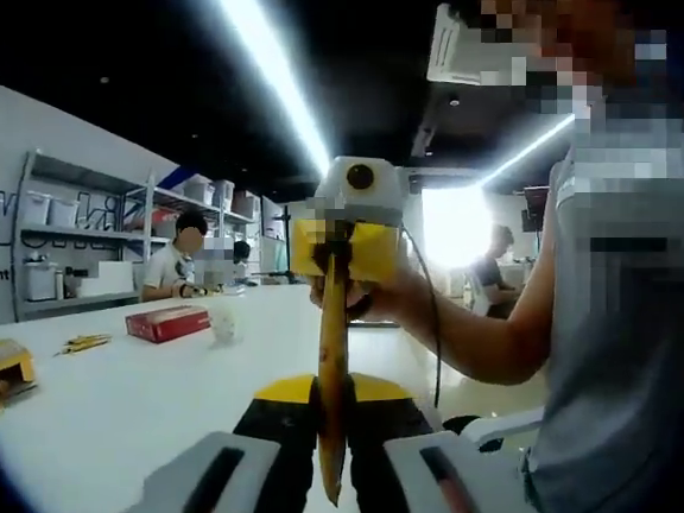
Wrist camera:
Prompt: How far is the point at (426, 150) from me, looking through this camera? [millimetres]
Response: ~4046 mm

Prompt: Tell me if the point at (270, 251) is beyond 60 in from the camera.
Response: yes

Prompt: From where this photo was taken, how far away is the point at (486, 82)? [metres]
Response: ~1.631 m

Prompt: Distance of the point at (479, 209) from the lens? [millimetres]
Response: ~4955 mm

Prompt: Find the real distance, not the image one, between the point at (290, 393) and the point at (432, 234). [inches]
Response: ~211.2 in

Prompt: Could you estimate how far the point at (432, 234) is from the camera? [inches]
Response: ~199.3 in

